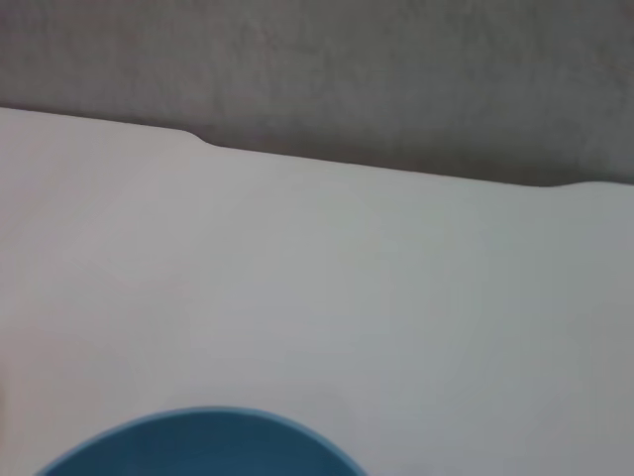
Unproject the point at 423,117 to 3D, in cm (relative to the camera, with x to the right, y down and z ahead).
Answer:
(9.0, -11.0, 54.4)

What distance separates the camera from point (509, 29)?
1.564ft

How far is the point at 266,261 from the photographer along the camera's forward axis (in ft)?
1.430

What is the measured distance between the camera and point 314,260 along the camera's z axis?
43.5 cm

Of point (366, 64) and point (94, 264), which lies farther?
point (366, 64)

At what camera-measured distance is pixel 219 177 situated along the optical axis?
0.552 metres

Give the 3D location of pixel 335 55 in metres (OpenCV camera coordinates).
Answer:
(0.010, -0.165, 0.538)

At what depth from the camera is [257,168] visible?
56.4cm

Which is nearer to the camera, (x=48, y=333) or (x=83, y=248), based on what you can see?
(x=48, y=333)

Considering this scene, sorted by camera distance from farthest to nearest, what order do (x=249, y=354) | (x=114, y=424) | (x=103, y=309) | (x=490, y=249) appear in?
(x=490, y=249) > (x=103, y=309) > (x=249, y=354) > (x=114, y=424)

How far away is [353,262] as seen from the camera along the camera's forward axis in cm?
43.1

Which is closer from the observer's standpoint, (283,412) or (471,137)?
(283,412)

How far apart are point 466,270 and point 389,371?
0.115 m

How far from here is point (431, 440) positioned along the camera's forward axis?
11.86 inches

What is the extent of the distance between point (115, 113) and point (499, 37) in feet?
1.384

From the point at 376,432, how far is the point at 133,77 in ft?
1.591

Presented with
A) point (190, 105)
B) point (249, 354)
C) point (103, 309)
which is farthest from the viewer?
point (190, 105)

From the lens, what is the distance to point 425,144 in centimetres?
55.9

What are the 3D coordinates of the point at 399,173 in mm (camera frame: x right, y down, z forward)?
(69, -61, 546)

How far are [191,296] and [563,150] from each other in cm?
33.9

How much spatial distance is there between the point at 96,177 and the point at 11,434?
30.0 cm

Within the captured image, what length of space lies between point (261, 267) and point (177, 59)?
0.284 meters

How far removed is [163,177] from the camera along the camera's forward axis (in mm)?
557
